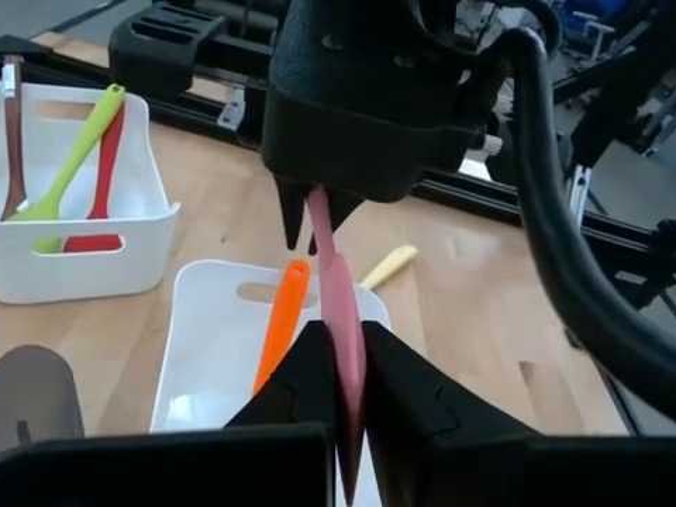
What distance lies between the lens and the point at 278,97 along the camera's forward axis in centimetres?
11.3

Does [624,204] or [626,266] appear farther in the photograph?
[624,204]

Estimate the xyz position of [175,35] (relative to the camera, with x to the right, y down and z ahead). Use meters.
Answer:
(-0.059, -0.079, 0.160)

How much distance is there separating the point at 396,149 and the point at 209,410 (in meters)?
0.239

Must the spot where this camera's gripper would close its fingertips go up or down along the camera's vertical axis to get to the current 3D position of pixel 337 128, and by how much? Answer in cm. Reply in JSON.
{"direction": "up", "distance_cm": 5.2}

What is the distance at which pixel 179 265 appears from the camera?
387 millimetres

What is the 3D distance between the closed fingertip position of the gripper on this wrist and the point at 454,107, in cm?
6.6

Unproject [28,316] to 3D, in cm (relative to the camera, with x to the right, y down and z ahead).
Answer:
(-21.9, 4.4, 30.4)

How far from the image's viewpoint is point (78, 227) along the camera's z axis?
276 millimetres

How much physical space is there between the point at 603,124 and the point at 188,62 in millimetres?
545

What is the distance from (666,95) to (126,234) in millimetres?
4675

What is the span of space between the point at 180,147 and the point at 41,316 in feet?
0.930

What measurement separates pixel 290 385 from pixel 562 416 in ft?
1.312

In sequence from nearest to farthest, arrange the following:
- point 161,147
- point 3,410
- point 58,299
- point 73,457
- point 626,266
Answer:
point 73,457 < point 3,410 < point 58,299 < point 161,147 < point 626,266

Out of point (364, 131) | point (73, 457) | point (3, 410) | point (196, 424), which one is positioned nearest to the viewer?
point (73, 457)

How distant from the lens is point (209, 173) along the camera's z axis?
507 millimetres

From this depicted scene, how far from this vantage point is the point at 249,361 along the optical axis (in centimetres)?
32.9

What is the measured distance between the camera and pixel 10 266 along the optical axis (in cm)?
27.9

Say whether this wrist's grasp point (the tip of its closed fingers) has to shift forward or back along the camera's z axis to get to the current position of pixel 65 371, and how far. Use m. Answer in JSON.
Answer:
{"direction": "forward", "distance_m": 0.092}

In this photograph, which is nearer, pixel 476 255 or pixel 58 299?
pixel 58 299

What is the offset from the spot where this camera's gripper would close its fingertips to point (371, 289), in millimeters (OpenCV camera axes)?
(29, 14, 332)

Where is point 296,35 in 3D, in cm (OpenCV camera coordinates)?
(-1.1, -5.8, 12.1)

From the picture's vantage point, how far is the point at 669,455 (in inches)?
1.41

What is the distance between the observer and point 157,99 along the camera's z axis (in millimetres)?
565

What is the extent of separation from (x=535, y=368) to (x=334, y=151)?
0.387 metres

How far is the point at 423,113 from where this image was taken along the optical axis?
118 mm
